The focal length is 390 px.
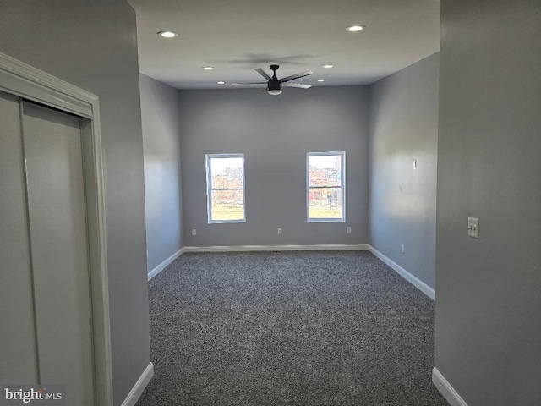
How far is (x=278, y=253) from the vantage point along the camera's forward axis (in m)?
7.25

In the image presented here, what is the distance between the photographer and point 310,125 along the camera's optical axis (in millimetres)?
7258

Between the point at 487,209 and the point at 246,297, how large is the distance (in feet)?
10.8

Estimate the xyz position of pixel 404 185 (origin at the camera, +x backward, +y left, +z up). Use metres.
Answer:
(-5.59, -1.91, 0.25)

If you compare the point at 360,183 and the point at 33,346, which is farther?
the point at 360,183

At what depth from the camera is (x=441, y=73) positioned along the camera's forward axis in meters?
2.61

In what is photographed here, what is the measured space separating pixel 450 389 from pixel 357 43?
3.35 meters

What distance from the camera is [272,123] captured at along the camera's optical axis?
7250 mm

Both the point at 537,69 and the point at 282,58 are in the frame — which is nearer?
the point at 537,69

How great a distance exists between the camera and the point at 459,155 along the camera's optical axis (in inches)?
95.4

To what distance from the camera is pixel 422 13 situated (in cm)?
320

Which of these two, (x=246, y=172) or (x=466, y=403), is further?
(x=246, y=172)

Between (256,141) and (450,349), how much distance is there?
536 cm

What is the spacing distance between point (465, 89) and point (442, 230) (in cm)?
93

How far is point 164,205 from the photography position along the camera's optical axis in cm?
634

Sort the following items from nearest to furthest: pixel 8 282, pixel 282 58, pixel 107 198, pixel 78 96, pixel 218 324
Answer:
1. pixel 8 282
2. pixel 78 96
3. pixel 107 198
4. pixel 218 324
5. pixel 282 58

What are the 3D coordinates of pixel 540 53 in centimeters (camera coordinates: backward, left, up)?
(-166, -114, 63)

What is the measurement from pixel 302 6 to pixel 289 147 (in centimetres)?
435

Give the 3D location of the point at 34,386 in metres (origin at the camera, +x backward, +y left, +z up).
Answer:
(-1.65, 0.99, -0.77)

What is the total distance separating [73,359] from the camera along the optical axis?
202 centimetres

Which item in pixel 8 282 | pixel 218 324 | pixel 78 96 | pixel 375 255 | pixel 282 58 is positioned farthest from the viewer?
pixel 375 255

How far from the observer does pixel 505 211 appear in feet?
6.35

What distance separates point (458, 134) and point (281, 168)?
502 cm
